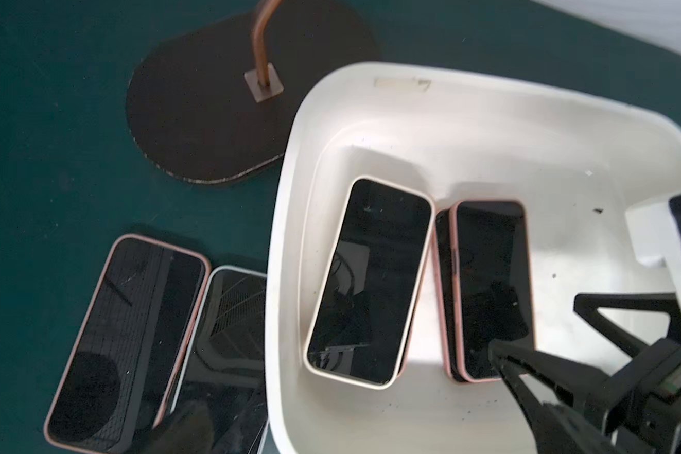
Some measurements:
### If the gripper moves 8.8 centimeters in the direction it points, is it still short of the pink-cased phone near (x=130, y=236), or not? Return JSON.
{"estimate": true}

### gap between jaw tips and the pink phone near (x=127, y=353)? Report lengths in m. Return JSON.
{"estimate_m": 0.258}

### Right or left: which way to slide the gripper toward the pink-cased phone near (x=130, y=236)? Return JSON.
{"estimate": "left"}

